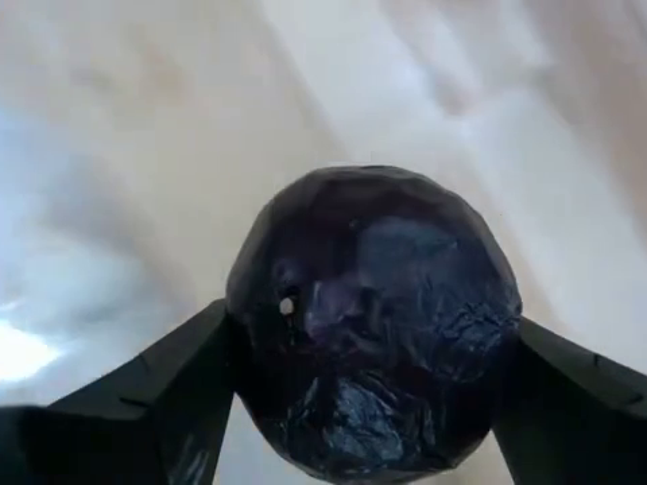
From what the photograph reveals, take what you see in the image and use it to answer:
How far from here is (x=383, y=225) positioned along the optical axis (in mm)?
80

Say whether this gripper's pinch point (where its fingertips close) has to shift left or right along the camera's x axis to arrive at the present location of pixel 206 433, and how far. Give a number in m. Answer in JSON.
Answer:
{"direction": "left", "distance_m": 0.029}

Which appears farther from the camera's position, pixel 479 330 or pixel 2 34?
pixel 2 34

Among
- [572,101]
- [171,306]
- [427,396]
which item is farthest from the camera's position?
[171,306]

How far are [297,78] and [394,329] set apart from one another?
0.455 ft

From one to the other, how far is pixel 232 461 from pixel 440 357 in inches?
6.89

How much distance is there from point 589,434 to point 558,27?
0.165 metres

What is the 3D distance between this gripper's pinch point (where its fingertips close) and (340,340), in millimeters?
32

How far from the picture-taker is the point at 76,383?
21.6 cm

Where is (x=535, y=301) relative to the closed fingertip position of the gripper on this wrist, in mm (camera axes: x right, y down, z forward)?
(84, 6, 80)

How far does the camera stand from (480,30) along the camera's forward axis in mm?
176

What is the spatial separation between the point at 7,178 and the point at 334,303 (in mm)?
202

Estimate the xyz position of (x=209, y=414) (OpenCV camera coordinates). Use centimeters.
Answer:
(-2.1, 3.2, 8.0)

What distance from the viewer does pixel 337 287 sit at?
0.256 ft

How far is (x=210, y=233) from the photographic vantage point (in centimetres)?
19.8

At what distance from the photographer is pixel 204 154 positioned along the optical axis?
0.634 feet

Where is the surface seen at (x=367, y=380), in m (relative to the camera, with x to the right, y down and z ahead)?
(0.008, 0.024, 0.078)

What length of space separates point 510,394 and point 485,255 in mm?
27

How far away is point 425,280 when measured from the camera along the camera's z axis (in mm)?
79

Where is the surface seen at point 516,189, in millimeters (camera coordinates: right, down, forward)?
(80, -22, 184)

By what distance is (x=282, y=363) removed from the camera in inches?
3.20

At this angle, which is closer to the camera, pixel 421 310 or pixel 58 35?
pixel 421 310

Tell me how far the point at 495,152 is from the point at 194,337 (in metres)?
0.149

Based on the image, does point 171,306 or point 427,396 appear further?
point 171,306

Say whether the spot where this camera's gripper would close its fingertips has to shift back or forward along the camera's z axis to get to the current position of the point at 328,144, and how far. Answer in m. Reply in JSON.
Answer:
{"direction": "forward", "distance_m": 0.079}

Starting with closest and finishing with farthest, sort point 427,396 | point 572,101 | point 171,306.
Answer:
point 427,396, point 572,101, point 171,306

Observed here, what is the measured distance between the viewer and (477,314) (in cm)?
8.0
